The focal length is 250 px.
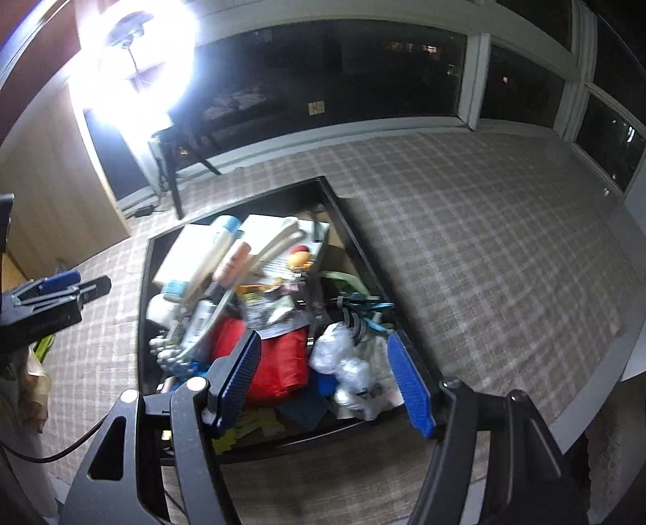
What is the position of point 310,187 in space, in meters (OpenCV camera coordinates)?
(-0.021, -0.128, 0.380)

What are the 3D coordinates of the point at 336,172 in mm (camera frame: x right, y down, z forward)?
(24, -187, 458)

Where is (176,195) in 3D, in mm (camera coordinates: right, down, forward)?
(-286, -142, 406)

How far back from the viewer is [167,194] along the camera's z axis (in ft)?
1.628

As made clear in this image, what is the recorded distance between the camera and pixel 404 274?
0.316 meters

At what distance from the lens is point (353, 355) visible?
0.653ft

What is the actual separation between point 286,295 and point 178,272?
13.0 centimetres

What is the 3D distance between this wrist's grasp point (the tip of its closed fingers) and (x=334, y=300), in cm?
11.7

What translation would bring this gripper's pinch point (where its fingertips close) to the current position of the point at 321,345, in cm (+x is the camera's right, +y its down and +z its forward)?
(-0.3, 2.9, 7.4)

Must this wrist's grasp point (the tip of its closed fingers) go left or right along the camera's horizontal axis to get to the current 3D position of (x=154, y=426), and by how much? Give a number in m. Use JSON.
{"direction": "left", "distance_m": 0.059}

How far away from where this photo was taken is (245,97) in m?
0.433

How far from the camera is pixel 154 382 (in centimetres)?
22.9

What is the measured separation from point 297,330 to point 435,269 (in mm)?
208

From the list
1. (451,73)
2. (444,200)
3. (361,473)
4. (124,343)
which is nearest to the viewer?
(361,473)

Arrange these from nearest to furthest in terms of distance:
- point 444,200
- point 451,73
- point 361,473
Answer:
point 361,473 < point 444,200 < point 451,73

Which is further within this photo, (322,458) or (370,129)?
(370,129)

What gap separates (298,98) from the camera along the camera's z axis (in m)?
0.471

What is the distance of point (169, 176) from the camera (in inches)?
15.11

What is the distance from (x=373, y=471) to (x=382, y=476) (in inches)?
0.48

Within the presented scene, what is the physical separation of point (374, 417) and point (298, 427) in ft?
0.288

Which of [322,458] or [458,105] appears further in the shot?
[458,105]

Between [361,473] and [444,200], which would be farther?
[444,200]

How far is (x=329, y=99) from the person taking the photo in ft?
1.611

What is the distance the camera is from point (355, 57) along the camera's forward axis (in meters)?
0.410

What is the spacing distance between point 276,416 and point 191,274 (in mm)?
175

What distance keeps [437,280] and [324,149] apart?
1.253ft

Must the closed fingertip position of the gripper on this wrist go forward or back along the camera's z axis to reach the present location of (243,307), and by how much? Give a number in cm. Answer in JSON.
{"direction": "forward", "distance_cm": 8.6}
